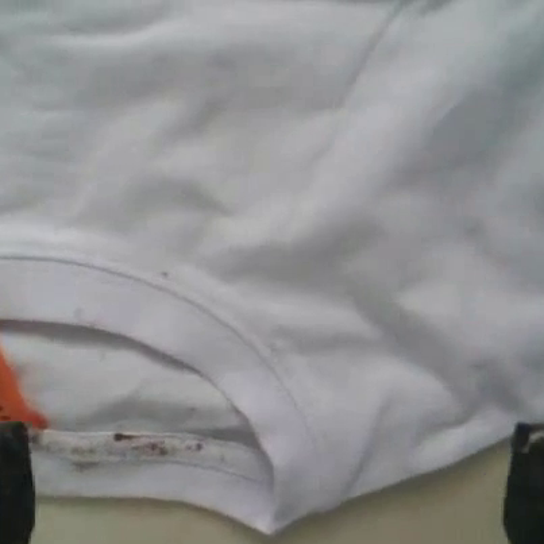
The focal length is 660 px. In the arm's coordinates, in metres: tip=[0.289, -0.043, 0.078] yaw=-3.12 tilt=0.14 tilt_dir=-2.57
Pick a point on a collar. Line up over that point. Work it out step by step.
Collar: pixel (177, 325)
Where the gripper would land: (236, 308)
Error right in the picture ≈ -0.018 m
Error up in the picture ≈ -0.006 m
Picture right, in the arm's axes = (cos(yaw), sin(yaw)) = (cos(-3.12), sin(-3.12)) = (-1.000, -0.022)
Picture up, in the arm's axes = (-sin(yaw), cos(yaw)) = (0.022, -1.000)
Move = error right × picture right + error up × picture up = -0.018 × (-1.000, -0.022) + (-0.006) × (0.022, -1.000) = (0.018, 0.006) m
Goal = tip + move = (0.289, -0.043) + (0.018, 0.006) = (0.307, -0.037) m
Length of the move = √(0.018² + 0.006²) = 0.019 m
Lined up already (within 0.02 m)? 0.019 < 0.02, so yes
